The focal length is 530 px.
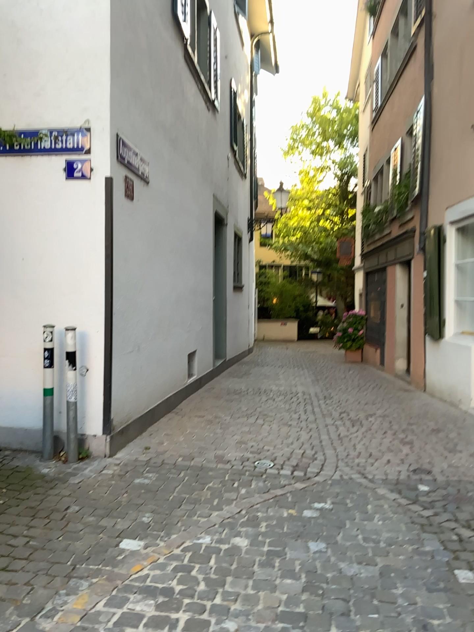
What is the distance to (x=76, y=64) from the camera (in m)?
4.10

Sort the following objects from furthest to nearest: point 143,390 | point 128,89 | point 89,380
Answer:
point 143,390 → point 128,89 → point 89,380

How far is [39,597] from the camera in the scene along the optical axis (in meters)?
2.22

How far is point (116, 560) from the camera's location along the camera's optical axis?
254cm

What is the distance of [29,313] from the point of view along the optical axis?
4.17 meters

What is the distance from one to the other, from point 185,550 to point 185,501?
65 cm

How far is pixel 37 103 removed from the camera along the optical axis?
4148 millimetres

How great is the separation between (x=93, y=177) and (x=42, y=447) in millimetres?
2132

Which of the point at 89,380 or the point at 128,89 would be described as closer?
the point at 89,380

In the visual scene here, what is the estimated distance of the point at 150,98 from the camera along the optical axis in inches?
195

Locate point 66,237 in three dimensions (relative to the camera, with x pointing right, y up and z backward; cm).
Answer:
(-133, 56, -412)

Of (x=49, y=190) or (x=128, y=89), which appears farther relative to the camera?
(x=128, y=89)

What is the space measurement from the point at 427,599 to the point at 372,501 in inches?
44.2

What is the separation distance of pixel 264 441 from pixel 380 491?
1.37m

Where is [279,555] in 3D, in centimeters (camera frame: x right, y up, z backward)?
(21, -122, -262)

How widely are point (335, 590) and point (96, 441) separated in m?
2.32

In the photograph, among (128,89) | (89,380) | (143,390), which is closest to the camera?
(89,380)

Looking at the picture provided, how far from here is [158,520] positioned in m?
3.00

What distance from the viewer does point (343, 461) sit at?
4.21m

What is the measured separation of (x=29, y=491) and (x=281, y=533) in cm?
163

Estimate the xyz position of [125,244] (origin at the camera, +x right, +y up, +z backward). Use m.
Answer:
(-0.95, 0.56, -4.52)

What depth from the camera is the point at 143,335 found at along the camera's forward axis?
194 inches
